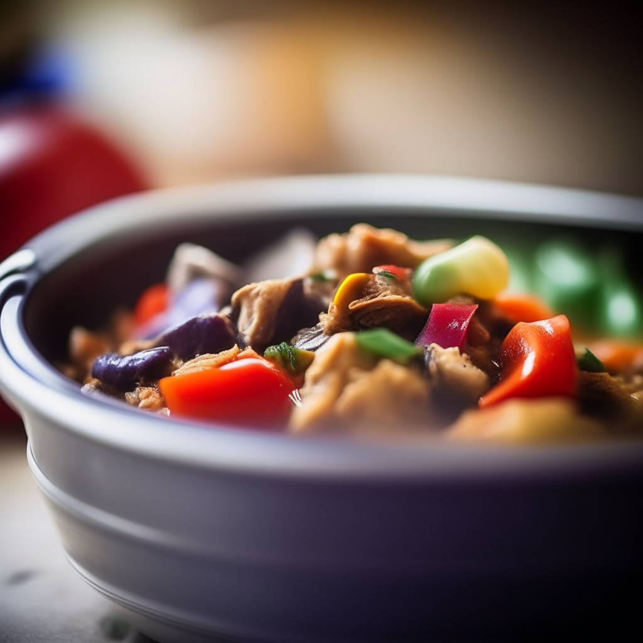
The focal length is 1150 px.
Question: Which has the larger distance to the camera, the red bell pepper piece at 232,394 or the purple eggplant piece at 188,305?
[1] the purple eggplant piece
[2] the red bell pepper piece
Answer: 1

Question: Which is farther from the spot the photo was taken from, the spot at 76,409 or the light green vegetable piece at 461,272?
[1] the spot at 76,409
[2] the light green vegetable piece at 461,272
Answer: 2

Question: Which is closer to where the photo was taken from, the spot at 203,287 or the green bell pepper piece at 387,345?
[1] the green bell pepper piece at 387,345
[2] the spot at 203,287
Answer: 1

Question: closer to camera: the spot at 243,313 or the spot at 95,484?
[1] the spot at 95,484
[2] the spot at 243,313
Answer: 1

